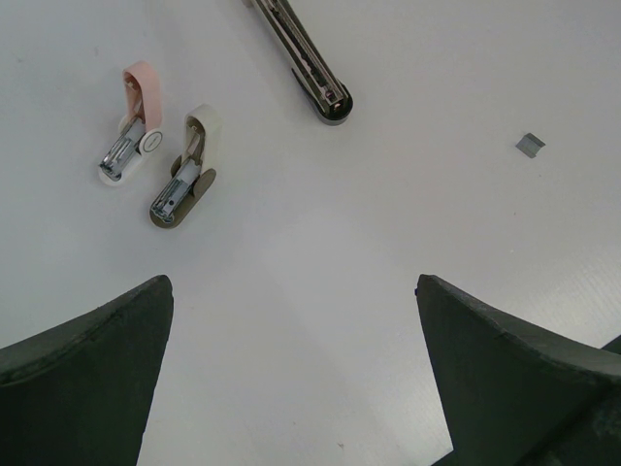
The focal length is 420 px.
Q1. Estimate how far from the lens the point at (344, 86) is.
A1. 338 mm

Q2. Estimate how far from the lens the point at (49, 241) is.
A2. 354 mm

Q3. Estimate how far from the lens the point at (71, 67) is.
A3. 370 mm

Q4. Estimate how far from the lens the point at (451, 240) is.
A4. 340 mm

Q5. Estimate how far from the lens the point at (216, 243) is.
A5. 348 mm

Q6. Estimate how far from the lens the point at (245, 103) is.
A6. 360 mm

